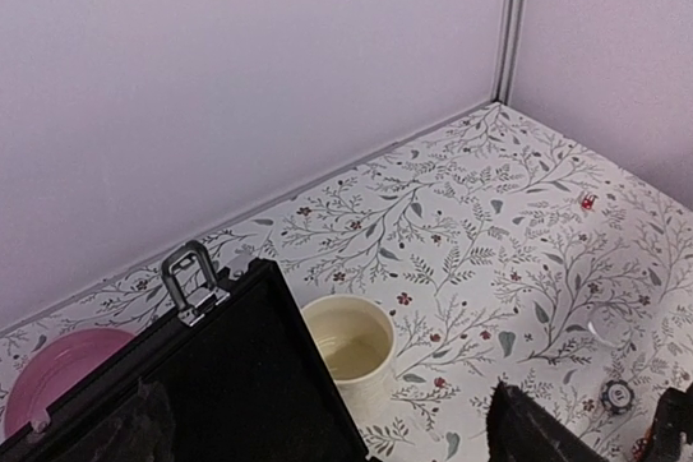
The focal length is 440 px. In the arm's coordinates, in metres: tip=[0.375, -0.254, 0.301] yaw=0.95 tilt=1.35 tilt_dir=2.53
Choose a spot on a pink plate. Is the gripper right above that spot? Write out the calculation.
Pink plate: pixel (58, 379)
Going straight down, the gripper lands: below the image
Offset right in the image ≈ -0.304 m
Offset up in the image ≈ 0.131 m
Image right, in the arm's axes = (cos(yaw), sin(yaw)) = (cos(0.95), sin(0.95)) = (0.582, 0.813)
Image up, in the arm's axes = (-sin(yaw), cos(yaw)) = (-0.813, 0.582)
Move = offset right × image right + offset up × image up = -0.304 × (0.582, 0.813) + 0.131 × (-0.813, 0.582) = (-0.283, -0.171) m
Goal = tip + move = (0.375, -0.254) + (-0.283, -0.171) = (0.092, -0.425) m
Length of the move = √((-0.283)² + (-0.171)²) = 0.331 m
Lined up (within 0.02 m)? 0.331 ≥ 0.02, so no
